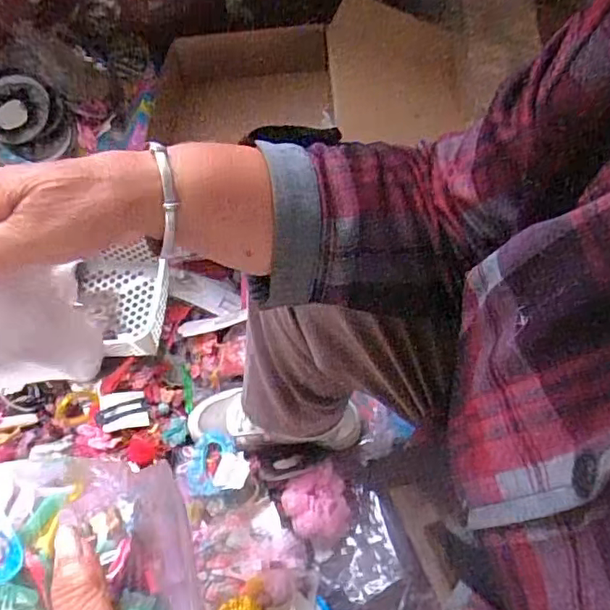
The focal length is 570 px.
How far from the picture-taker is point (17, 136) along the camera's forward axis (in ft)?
2.725

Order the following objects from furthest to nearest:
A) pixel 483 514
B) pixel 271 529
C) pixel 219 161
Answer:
1. pixel 271 529
2. pixel 219 161
3. pixel 483 514

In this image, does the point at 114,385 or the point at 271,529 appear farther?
the point at 114,385

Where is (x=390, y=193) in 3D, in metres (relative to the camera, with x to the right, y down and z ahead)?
(0.052, -0.068, 0.345)

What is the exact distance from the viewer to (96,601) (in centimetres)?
24.4

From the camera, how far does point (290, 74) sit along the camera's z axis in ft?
3.436

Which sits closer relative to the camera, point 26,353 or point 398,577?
point 26,353

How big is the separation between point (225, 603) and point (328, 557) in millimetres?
155

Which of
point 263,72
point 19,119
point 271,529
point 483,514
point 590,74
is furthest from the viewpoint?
point 263,72

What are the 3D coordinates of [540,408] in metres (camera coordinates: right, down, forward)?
(0.107, 0.047, 0.260)

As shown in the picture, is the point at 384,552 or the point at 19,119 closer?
the point at 384,552

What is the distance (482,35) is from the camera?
0.981 meters

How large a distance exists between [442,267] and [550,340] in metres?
0.126

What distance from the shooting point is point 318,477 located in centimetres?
76.0

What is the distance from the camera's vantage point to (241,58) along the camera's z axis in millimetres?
1002

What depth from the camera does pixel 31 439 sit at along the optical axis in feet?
2.559

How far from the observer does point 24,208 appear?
0.862 feet

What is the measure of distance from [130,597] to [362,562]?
544 millimetres

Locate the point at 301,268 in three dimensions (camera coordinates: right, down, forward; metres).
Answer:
(-0.003, -0.022, 0.348)

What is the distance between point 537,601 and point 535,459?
2.63 inches

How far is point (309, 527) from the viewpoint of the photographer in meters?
0.725

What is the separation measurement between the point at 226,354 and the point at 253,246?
542mm

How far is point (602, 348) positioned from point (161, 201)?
0.218 meters
